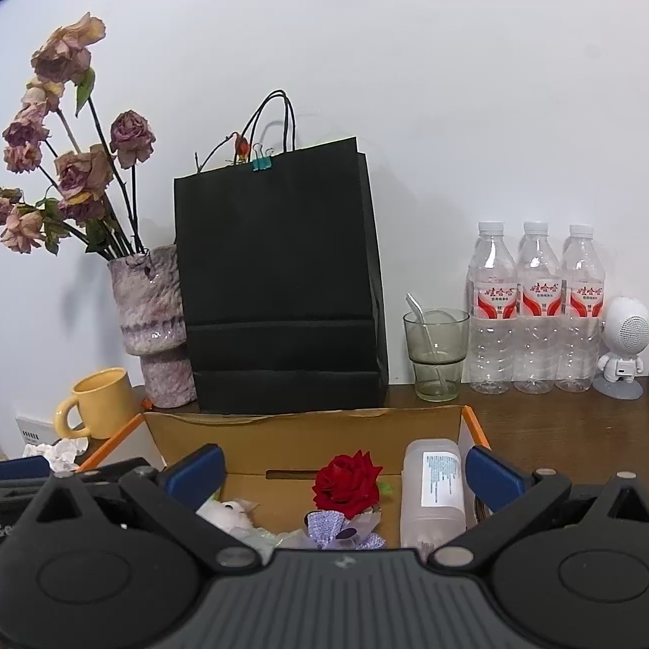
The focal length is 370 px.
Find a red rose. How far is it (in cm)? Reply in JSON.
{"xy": [346, 487], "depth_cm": 26.8}
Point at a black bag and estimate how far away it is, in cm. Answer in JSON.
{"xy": [277, 248], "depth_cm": 40.5}
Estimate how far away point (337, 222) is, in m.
0.38
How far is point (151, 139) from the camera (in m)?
0.34
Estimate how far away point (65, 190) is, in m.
0.32
